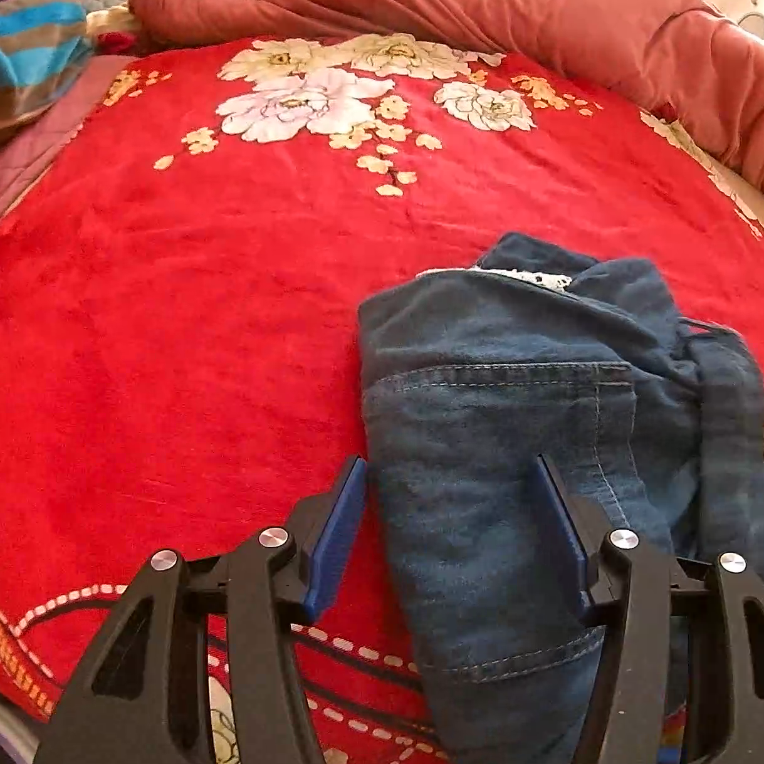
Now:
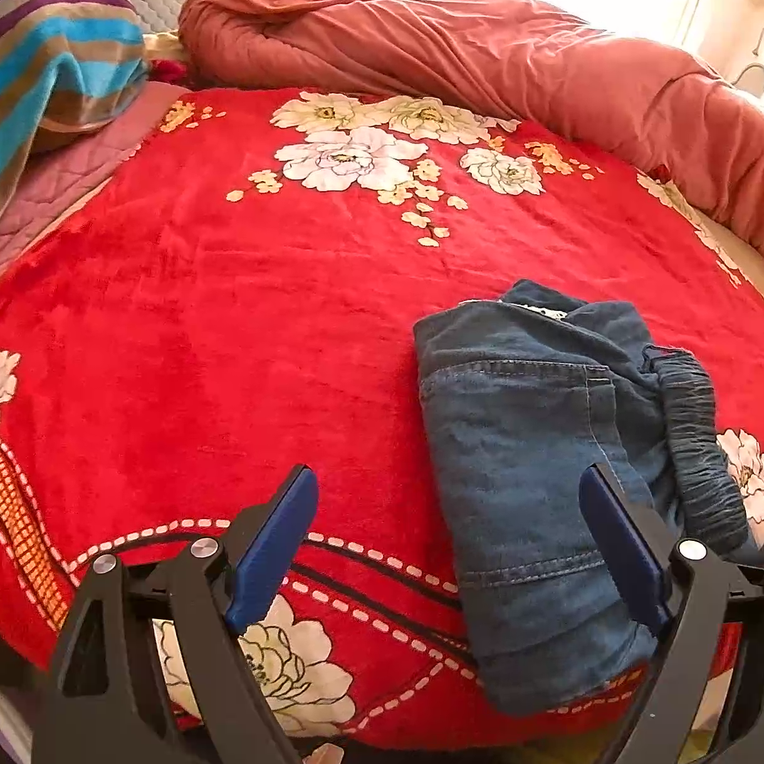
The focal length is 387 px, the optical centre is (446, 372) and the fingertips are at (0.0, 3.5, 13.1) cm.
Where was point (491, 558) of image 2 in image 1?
[457, 652]
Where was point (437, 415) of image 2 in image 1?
[384, 448]
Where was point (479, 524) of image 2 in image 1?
[442, 608]
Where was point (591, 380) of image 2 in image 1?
[605, 385]
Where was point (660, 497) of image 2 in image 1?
[680, 537]
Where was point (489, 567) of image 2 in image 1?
[453, 663]
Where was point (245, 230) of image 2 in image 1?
[172, 202]
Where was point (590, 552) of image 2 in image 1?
[586, 633]
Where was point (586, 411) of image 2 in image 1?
[593, 431]
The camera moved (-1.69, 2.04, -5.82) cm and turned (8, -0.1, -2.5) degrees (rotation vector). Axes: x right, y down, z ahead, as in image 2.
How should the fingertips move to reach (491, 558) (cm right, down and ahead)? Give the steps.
Match in image 1: (457, 652)
Lens distortion: too large to triangulate
Estimated depth ~ 13.6 cm
Right of the camera ~ 1.8 cm
Down from the camera ~ 7.2 cm
From the fingertips = (right, down, depth) - fingertips = (1.8, 7.2, 13.6) - (0.0, 3.5, 13.1) = (1.8, 3.7, 0.5) cm
If I closed now, would that point be between the fingertips? no
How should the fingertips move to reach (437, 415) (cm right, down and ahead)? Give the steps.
Match in image 1: (384, 448)
Lens distortion: small
Corrected for the turn = (384, 448) rotated by (-8, 0.1, 2.5) degrees = (378, 503)
Shift in y = 503 - 415 = 88 px
Pixels from centre = 503 - 372 = 131 px
Depth = (focal length * move down - pixels from centre * move ahead) / shift = (387 * 2.04 - 131 * (-5.82)) / 88 = (789.48 - (-762.42)) / 88 = 1551.9 / 88 = 17.6 cm
Right of the camera = (x - centre x) * depth / focal length = (437 - 446) * 17.6 / 387 = -0.4 cm
Down from the camera = (y - centre y) * depth / focal length = (415 - 372) * 17.6 / 387 = 2.0 cm
From the fingertips = (right, down, depth) - fingertips = (-0.4, 2.0, 17.6) - (0.0, 3.5, 13.1) = (-0.4, -1.5, 4.5) cm
If I closed now, would that point be between the fingertips? no
